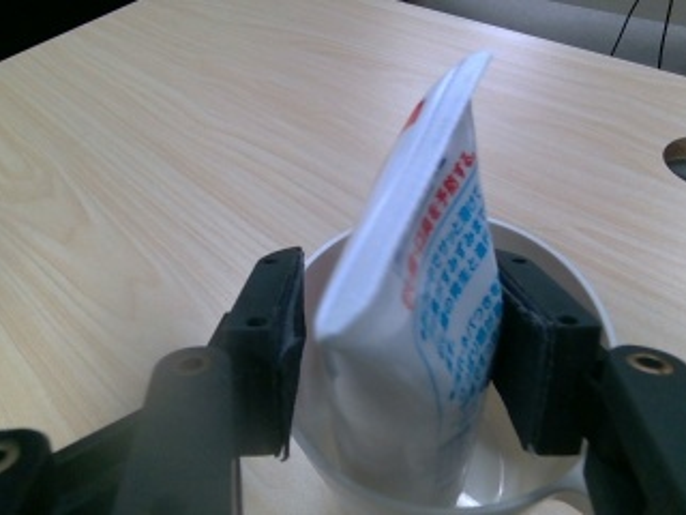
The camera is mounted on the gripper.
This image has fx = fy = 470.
Question: How far is the tube seen at <431, 322> to point <88, 318> (centimetres)?
Answer: 22.6 centimetres

Question: I'm trying to figure out how much farther back point <88, 318> is than point <599, 475>. Any idea (centimetres)?
Answer: 17.3 centimetres

Question: How far away does point <631, 243> sit from the point where this was shot (centimetres)?
Answer: 23.3 centimetres

Question: Depth estimate for the tube seen at <431, 322>, please. Use centimetres.
Answer: 6.8 centimetres

